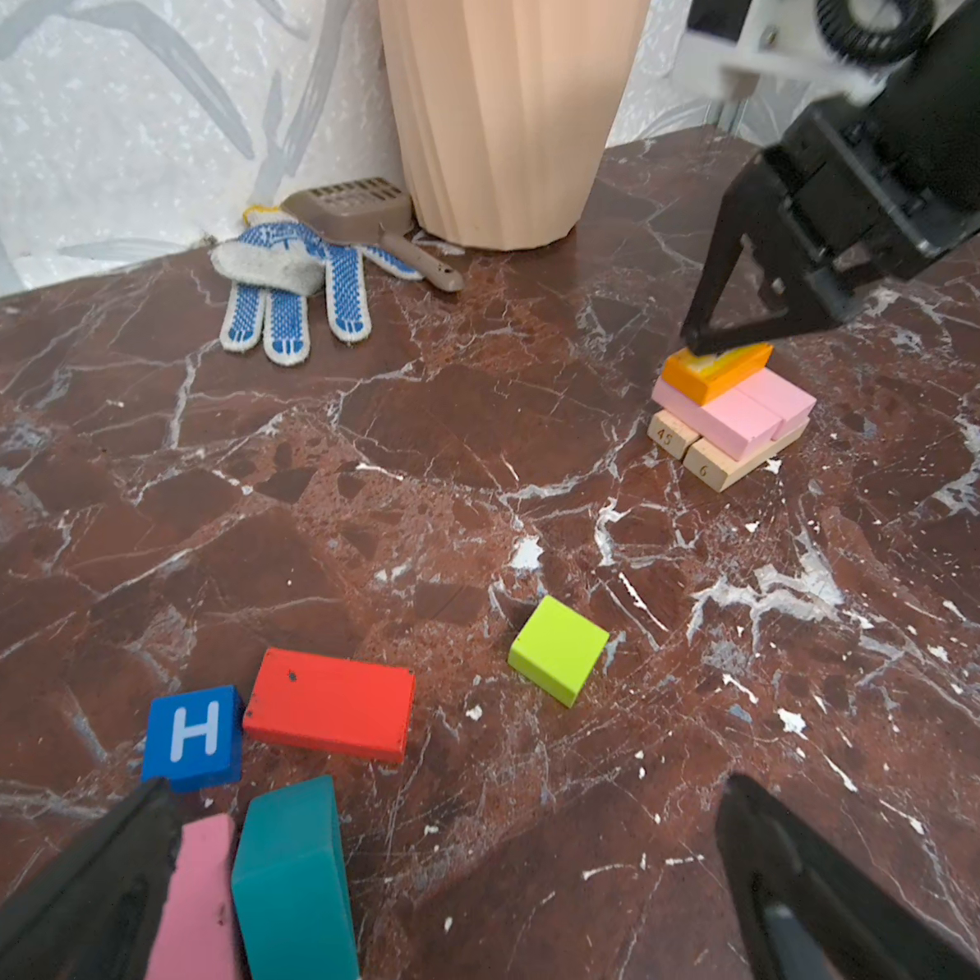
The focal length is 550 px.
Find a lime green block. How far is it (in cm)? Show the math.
Position in the image: (557, 651)
Opposite edges: (536, 684), (580, 615)
Size in the image = √((580 - 536)² + (684 - 615)²) = 82 px
True size ≈ 3.3 cm
Depth = focal length × true size / size in the image = 550 × 3.3 / 82 = 22.1 cm
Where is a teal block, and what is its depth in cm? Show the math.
Position in the image: (294, 881)
Opposite edges: (232, 895), (347, 879)
Size in the image = √((347 - 232)² + (895 - 879)²) = 116 px
True size ≈ 3.3 cm
Depth = focal length × true size / size in the image = 550 × 3.3 / 116 = 15.6 cm
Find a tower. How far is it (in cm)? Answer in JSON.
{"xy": [725, 408], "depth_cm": 29.7}
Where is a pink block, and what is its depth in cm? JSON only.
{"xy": [200, 905], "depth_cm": 16.9}
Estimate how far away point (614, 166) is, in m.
0.588
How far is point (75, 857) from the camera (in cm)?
7.3
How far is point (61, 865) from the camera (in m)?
0.072
